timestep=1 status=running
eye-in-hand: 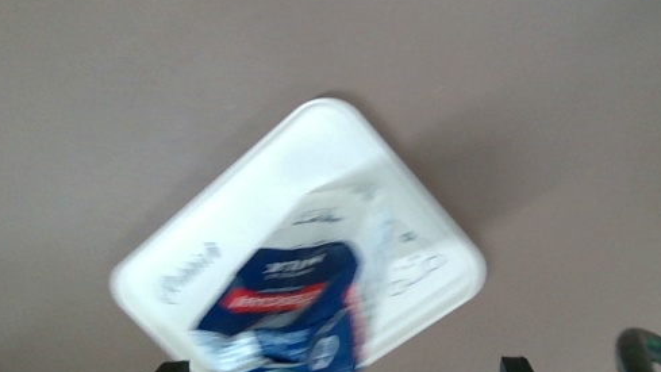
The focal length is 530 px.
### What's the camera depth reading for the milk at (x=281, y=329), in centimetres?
26.2

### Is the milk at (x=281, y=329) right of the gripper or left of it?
left

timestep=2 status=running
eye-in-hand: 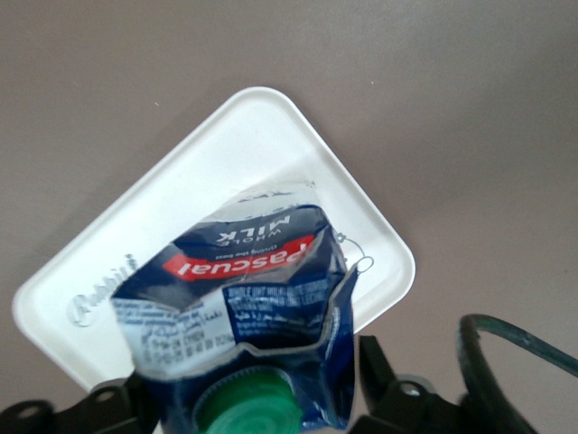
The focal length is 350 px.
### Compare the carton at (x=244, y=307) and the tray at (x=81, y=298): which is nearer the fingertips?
carton

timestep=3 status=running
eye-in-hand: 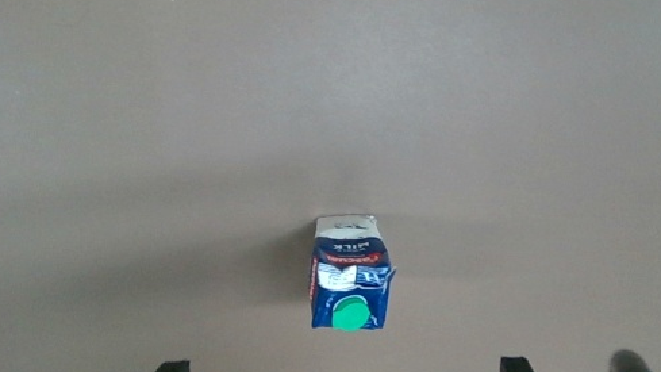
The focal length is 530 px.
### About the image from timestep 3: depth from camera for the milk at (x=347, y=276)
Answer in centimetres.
46.4

